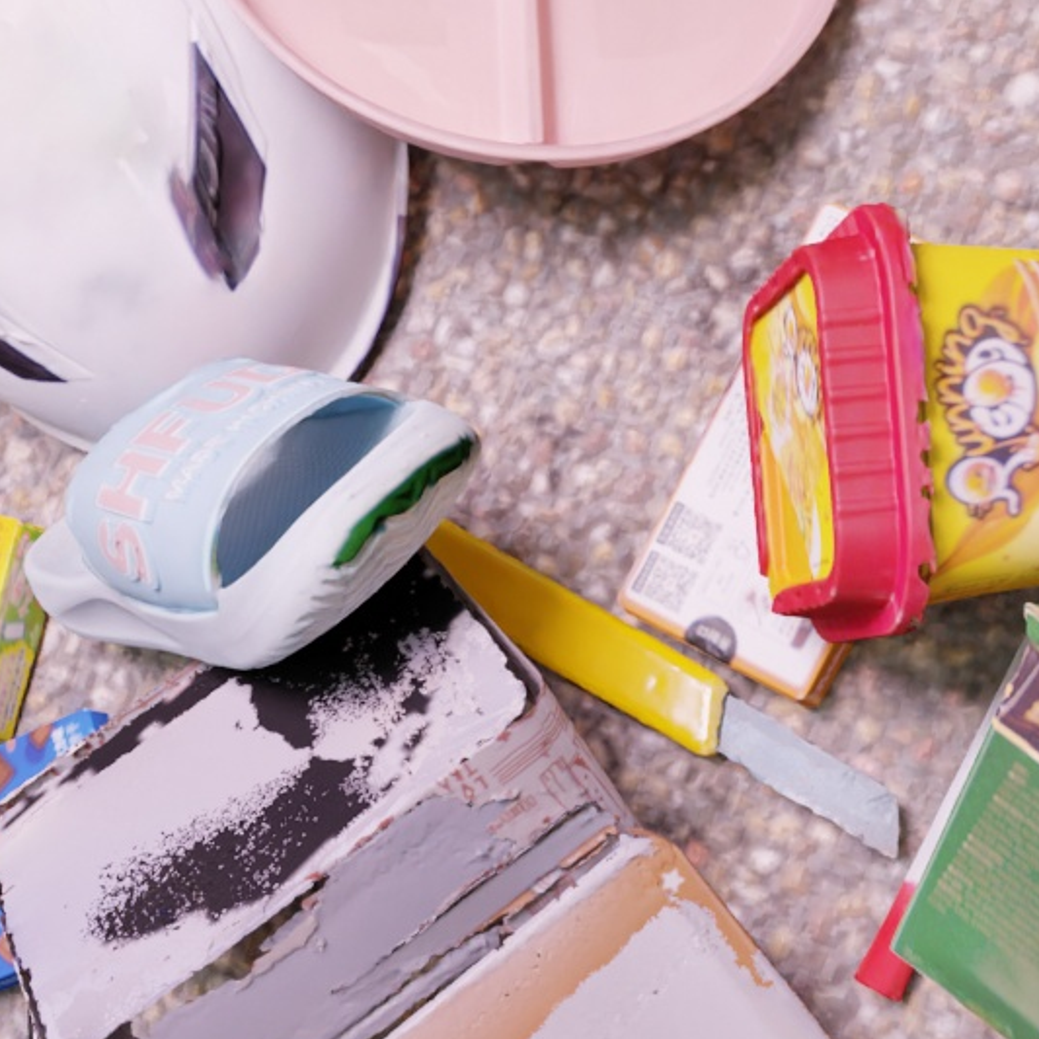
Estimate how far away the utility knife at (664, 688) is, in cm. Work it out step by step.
Edges: (428, 548), (900, 817)
True size parallel to the image plane ≈ 18.5 cm
Size in the image = √((900 - 428)² + (817 - 548)²) = 543 px
Focal length ≈ 1790 px
Distance = focal length × true size / size in the image = 1790 × 18.5 / 543 = 61.0 cm
